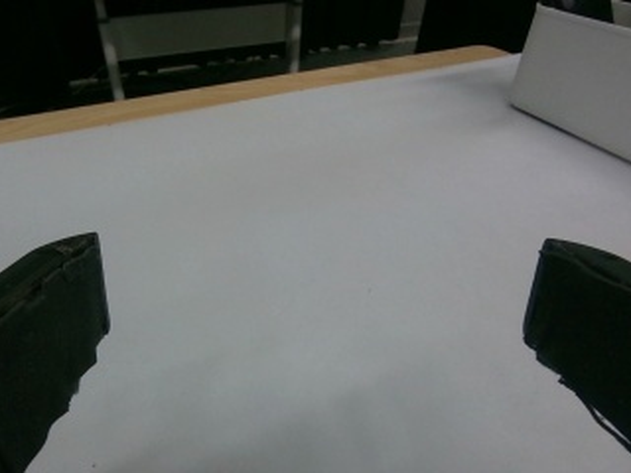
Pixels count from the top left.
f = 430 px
<question>camera distance: point column 614, row 198 less than point column 525, row 56? Answer yes or no.</question>
<answer>yes</answer>
<question>What's the length of the vector from point column 432, row 18 to point column 525, row 56?</question>
<answer>approx. 116 cm</answer>
<question>What's the range from the camera to point column 383, row 395?</question>
<answer>approx. 20 cm</answer>
<question>From the camera's viewpoint, is point column 432, row 18 closer in than point column 417, row 18? Answer yes or no.</question>
<answer>yes</answer>
<question>is point column 280, row 351 nearer to camera compared to point column 381, row 146
Answer yes or no.</question>
<answer>yes</answer>
